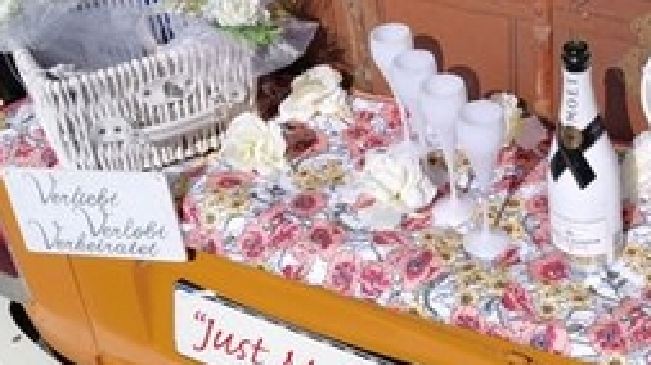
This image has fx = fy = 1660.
To fit around the champagne bottle near x=582, y=170, the fingers should spread 0.1 metres.
The real-world length of the champagne bottle near x=582, y=170 comes to approximately 0.3 metres.
Lengthwise, the stemmed glass near x=485, y=168 comes in at around 0.2 metres.
The stemmed glass near x=485, y=168 lies at roughly 2.3 metres from the camera.
The distance between the camera and the white wicker basket near x=140, y=91 comes out to 2.4 metres.
The distance between the lens and the champagne bottle near x=582, y=170 is 2.2 metres.
